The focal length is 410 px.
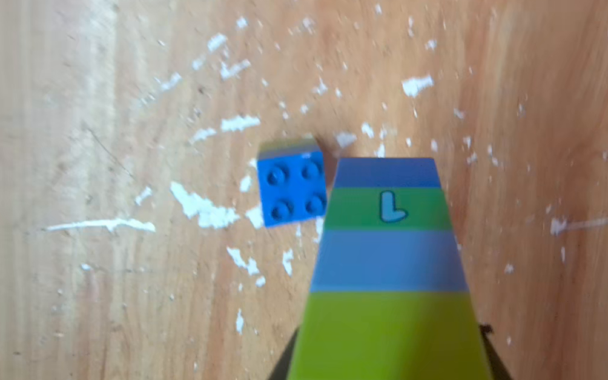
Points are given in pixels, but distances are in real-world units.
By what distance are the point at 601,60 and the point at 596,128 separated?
0.144 ft

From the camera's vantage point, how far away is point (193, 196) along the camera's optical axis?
248 mm

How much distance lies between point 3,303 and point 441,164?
246mm

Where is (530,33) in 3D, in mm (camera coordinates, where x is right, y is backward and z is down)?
(146, -229, -93)

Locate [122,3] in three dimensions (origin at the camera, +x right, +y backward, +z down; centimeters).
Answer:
(-9.1, -22.0, -9.0)

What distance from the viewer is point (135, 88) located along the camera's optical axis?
0.232 meters

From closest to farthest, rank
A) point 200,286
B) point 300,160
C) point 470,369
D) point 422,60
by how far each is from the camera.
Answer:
1. point 470,369
2. point 300,160
3. point 422,60
4. point 200,286

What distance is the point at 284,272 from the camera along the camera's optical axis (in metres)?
0.263

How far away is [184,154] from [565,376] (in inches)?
12.01

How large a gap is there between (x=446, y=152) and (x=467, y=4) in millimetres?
87

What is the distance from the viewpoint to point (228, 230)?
0.254 meters

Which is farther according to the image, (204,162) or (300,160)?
(204,162)

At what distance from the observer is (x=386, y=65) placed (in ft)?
0.759

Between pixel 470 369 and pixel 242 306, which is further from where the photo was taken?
pixel 242 306

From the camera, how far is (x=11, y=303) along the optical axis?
25.9 cm

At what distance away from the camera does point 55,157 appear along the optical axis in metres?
0.240

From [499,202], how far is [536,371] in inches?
5.00

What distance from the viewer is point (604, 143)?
25.1cm

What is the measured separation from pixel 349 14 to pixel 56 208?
0.181 metres

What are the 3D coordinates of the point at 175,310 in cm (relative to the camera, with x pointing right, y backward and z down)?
(-6.8, -26.6, 6.0)

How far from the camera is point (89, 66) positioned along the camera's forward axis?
0.228m

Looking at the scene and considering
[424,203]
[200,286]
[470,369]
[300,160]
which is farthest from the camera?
[200,286]

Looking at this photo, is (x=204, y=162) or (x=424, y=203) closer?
(x=424, y=203)
